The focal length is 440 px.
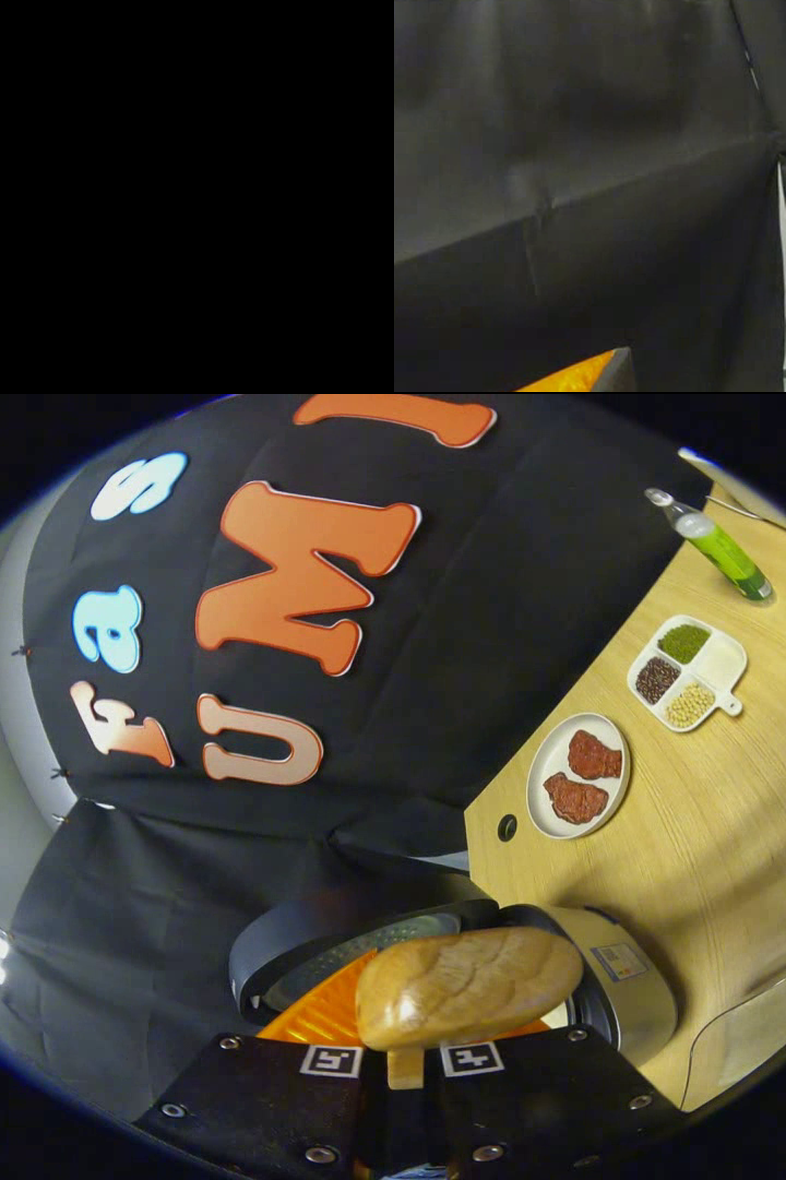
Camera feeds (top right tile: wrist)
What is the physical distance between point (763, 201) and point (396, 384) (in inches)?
36.22

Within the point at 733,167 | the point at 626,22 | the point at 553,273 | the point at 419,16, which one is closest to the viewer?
the point at 419,16

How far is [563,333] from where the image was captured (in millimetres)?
676

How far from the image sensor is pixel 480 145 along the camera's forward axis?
586 millimetres

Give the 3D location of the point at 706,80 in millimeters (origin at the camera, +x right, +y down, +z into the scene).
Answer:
(245, -285, 889)

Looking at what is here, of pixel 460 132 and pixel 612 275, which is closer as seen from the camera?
pixel 460 132

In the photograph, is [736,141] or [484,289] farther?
[736,141]

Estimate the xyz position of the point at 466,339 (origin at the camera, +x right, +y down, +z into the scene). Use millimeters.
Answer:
(-187, 226, 575)

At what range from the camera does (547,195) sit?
2.109 ft

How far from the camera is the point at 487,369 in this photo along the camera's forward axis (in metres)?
0.60

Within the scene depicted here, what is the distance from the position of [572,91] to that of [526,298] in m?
0.37

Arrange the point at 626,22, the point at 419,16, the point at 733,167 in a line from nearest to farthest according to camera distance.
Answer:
the point at 419,16, the point at 626,22, the point at 733,167

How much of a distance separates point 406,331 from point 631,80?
592mm

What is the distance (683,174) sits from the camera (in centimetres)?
81.5

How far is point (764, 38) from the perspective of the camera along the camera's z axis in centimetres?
93.4

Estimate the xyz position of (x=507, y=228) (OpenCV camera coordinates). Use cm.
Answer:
(-11.7, 5.1, 60.3)

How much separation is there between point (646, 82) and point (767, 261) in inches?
24.99

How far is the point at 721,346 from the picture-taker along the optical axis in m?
1.03

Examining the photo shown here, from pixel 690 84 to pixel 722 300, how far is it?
578 mm

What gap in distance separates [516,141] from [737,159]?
1.712 feet

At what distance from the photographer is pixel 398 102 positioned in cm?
51.9

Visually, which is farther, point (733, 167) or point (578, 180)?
point (733, 167)

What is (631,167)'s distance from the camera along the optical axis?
74.6 centimetres
